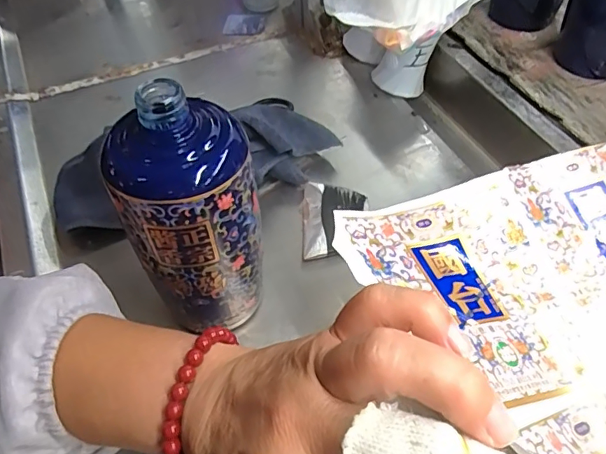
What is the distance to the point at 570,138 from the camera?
0.446 m

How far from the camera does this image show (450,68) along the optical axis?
0.561 metres

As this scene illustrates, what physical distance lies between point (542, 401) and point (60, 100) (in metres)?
0.573

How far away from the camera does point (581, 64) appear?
1.654 ft

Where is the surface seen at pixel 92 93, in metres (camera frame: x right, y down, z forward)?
(-0.250, -0.159, 0.593)

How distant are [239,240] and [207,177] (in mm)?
50

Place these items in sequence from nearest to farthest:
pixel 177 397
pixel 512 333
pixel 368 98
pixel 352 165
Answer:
pixel 177 397
pixel 512 333
pixel 352 165
pixel 368 98

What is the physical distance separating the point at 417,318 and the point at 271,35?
56.4 centimetres

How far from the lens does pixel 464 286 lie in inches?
12.93

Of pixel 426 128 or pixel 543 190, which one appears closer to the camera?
pixel 543 190

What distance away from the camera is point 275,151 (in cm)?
45.1

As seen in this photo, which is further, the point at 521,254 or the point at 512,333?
the point at 521,254

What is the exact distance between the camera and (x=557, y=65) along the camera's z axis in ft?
1.675

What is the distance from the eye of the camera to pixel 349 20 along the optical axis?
315 millimetres

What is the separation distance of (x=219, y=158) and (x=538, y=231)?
23.3 centimetres

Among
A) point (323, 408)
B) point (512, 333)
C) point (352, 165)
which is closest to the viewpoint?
point (323, 408)

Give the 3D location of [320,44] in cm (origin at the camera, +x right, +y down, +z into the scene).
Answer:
(2.2, -22.6, 61.6)

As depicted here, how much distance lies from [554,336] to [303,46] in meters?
0.453

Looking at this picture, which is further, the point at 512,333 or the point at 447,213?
the point at 447,213

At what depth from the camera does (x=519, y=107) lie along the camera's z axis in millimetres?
483

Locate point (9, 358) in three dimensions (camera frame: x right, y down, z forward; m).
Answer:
(-0.135, 0.061, 0.229)

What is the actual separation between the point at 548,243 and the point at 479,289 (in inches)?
2.73

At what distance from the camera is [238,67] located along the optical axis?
0.603 metres
